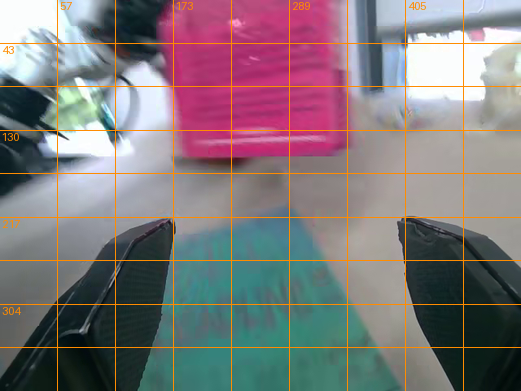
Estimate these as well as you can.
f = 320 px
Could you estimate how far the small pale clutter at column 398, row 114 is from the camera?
49.4 cm.
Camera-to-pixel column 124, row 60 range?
32.8 cm.
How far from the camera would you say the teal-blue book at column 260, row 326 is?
22.4 cm.
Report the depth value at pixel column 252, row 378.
19.2 cm.
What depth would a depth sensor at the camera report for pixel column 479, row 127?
41.8 cm.
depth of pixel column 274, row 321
22.4 cm.
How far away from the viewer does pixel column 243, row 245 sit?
30.9 cm.
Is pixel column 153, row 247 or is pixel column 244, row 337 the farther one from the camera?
Pixel column 244, row 337.
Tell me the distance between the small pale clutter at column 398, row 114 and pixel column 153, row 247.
49.8 cm.
